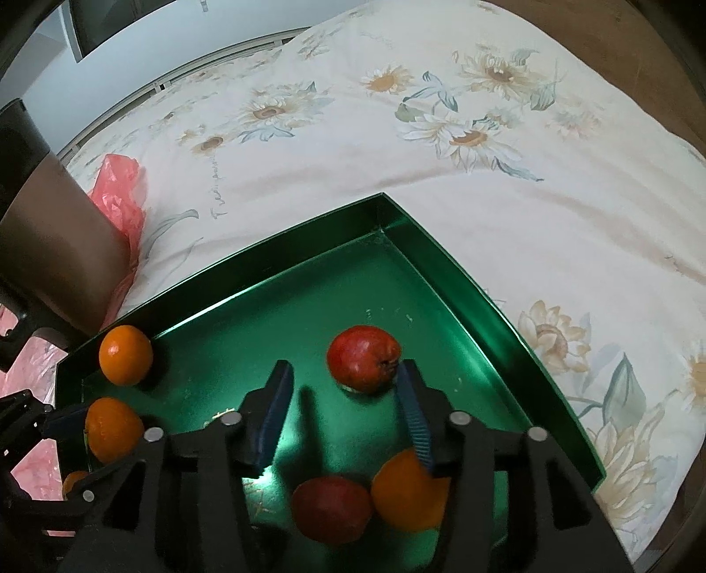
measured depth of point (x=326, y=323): 16 cm
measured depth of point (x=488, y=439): 6 cm
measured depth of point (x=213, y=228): 20 cm
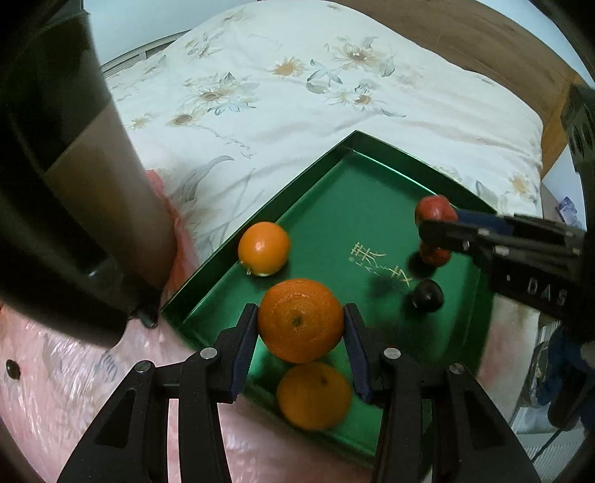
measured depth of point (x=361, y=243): 20 cm
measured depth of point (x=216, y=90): 36 cm
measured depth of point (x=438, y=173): 23 cm
